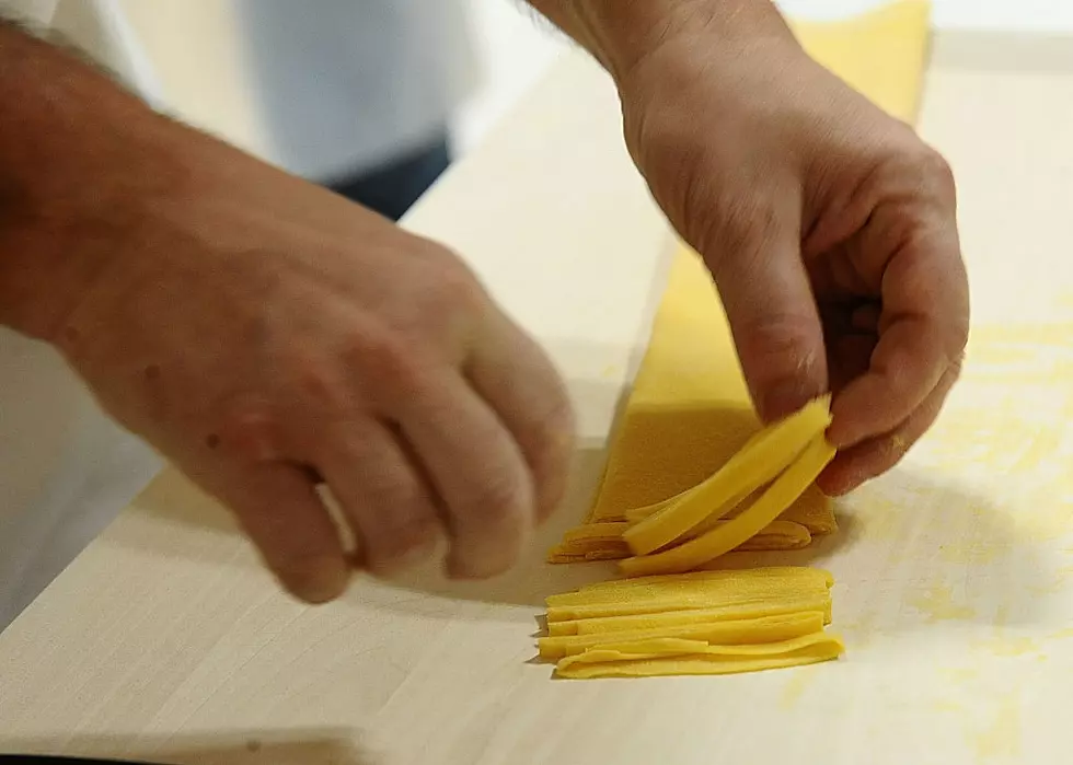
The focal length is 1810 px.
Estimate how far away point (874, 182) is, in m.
0.61
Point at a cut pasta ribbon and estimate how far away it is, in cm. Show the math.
Position in the image: (691, 624)
Endpoints: (538, 641), (829, 613)
Span in the image = sqrt((829 - 538)^2 + (641 - 613)^2) = 292 px
Physical span ≈ 9.2 cm
Depth = focal length * physical span / span in the image = 1810 * 9.2 / 292 = 57.0 cm
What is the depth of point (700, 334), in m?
0.71
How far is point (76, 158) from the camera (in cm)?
48.8
